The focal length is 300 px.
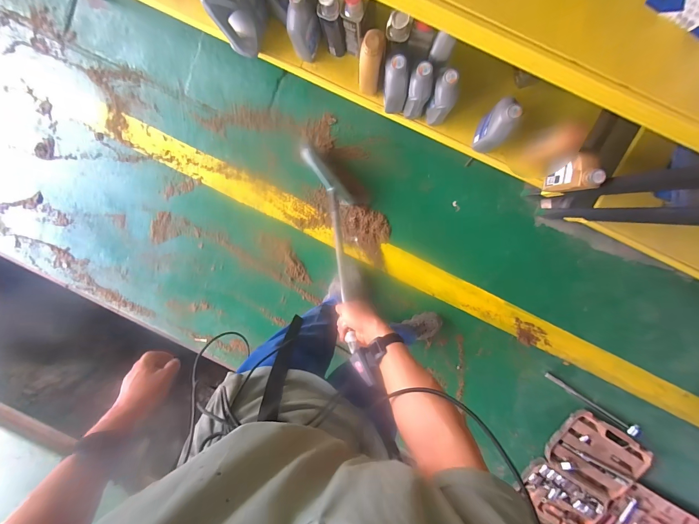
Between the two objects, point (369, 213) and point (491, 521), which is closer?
point (491, 521)

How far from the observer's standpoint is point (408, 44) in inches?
31.24

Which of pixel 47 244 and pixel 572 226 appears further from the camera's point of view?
pixel 47 244

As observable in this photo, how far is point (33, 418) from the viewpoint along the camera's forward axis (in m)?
1.704

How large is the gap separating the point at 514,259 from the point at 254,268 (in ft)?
3.794

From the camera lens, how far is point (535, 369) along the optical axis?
4.305 feet

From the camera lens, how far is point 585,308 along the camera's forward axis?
1.280 metres

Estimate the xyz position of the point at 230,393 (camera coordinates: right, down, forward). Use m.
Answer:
(-0.197, 0.219, 0.494)

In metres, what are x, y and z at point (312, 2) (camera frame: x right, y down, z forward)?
(-0.098, -0.677, 0.775)

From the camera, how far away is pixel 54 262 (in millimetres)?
1364

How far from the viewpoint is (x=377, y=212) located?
1259 mm

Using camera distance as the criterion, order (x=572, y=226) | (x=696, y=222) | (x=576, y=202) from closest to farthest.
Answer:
(x=696, y=222) < (x=576, y=202) < (x=572, y=226)

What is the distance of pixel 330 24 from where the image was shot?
0.811 metres

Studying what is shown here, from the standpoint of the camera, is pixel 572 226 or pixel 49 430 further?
pixel 49 430

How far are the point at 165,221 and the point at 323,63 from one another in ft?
3.001

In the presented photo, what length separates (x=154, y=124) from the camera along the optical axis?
1.251m

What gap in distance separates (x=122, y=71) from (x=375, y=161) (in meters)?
1.098

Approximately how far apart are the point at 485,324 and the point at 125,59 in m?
1.883

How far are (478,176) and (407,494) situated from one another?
1.185 meters

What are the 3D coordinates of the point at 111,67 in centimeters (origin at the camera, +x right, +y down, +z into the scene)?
(-97.0, -79.5, 121.3)

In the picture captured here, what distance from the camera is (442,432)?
1.224 feet

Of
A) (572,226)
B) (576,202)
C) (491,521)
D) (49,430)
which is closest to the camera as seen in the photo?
(491,521)

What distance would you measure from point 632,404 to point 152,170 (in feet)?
7.795
